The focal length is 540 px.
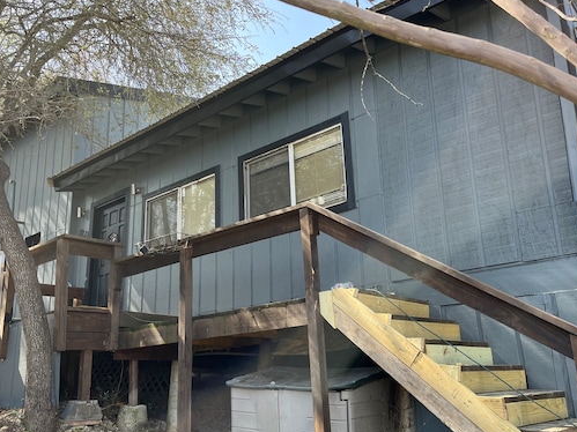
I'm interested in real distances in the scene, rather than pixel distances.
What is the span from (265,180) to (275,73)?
3.95 feet

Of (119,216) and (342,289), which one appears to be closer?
(342,289)

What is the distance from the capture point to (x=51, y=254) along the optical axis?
603 centimetres

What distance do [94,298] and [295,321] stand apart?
18.7 feet

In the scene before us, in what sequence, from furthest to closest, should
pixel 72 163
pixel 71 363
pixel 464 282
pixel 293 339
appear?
pixel 72 163 → pixel 71 363 → pixel 293 339 → pixel 464 282

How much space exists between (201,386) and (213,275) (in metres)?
1.40

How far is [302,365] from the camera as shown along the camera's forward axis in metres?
5.03

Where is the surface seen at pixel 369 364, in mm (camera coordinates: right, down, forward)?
(670, 1230, 4438)

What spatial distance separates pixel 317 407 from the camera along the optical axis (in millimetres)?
3419

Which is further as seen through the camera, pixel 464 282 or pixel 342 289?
pixel 342 289

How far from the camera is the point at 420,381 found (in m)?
3.08

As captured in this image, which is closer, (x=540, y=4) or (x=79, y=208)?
(x=540, y=4)

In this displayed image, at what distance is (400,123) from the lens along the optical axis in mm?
4891

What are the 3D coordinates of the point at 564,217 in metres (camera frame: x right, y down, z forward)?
(1.94, 0.01, 3.78)

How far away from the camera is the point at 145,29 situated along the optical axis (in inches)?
241

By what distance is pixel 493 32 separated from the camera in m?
4.46

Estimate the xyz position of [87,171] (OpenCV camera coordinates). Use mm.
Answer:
(-3017, -664, 8202)

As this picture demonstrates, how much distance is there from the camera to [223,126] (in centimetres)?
671

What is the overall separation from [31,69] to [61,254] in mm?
2161

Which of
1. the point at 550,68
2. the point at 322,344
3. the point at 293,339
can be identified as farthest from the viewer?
the point at 293,339

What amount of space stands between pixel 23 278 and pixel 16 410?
1451mm

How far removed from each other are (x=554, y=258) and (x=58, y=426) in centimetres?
459

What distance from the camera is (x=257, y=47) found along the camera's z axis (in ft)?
21.6
